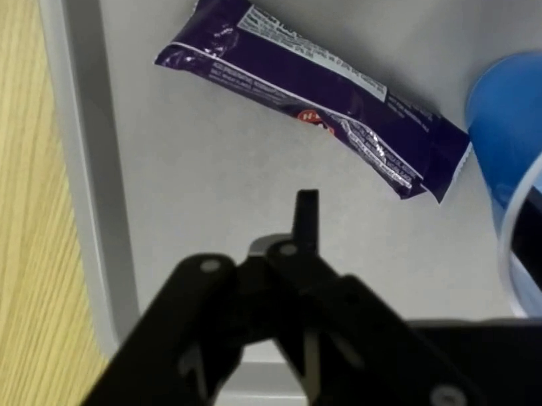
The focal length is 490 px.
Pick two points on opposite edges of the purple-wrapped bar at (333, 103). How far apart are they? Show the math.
Actual span ≈ 14.2 cm
Endpoints: (187, 23), (458, 171)
Span in pixels = √((458 − 187)² + (171 − 23)²) = 309 px
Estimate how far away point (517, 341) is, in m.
0.09
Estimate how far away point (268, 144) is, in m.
0.25
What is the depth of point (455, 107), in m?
0.24
